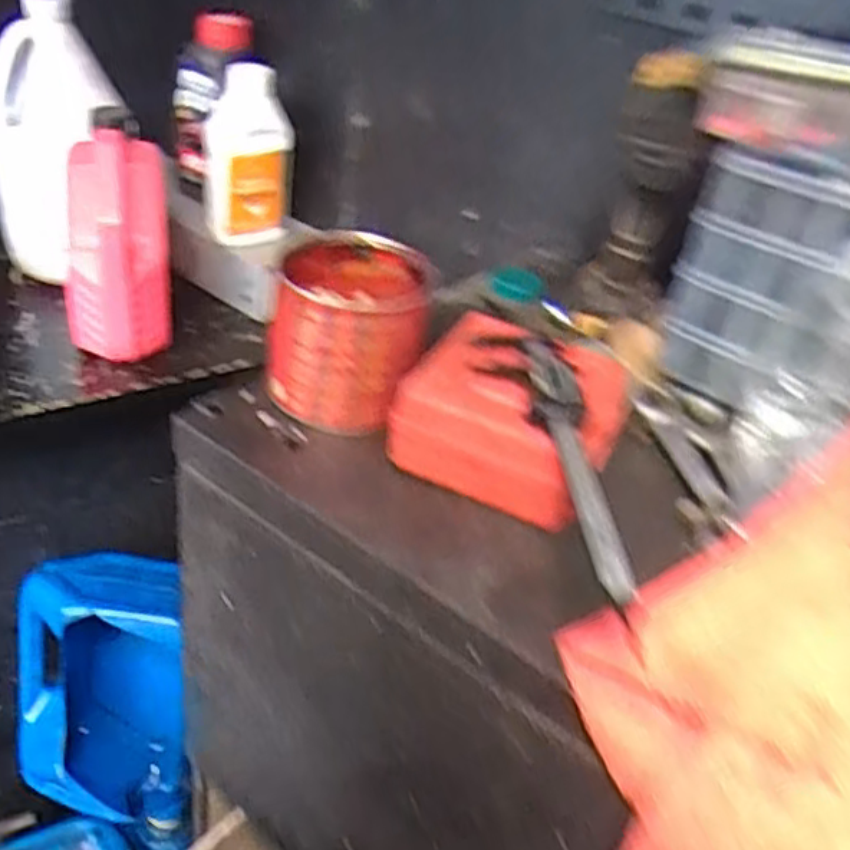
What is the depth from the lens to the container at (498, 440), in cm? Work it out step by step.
Opposite edges: (408, 372), (610, 455)
Physical size across the view ≈ 13.5 cm
Apparent size = √((610 − 408)² + (455 − 372)²) = 218 px
Focal length ≈ 860 px
Depth = focal length × physical size ÷ apparent size = 860 × 13.5 ÷ 218 = 53.3 cm
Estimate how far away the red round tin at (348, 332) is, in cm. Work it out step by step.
Opposite edges: (348, 231), (348, 435)
Physical size across the view ≈ 13.3 cm
Apparent size = 435 − 231 = 204 px
Depth = focal length × physical size ÷ apparent size = 860 × 13.3 ÷ 204 = 56.1 cm
